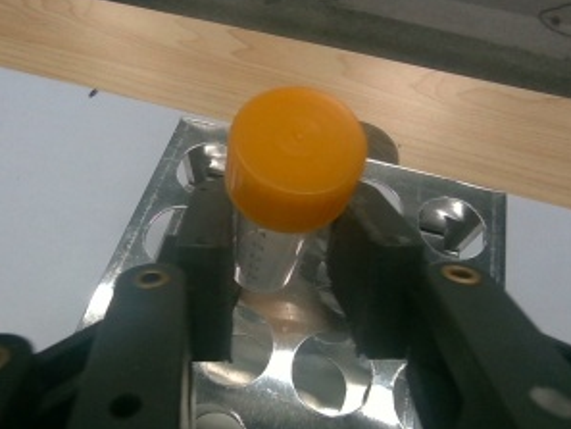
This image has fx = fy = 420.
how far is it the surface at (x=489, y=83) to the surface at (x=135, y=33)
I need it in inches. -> 9.5
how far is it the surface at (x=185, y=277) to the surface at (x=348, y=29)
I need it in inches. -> 55.0
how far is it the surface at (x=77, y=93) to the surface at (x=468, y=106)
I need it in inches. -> 9.3
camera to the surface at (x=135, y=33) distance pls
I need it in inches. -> 11.4
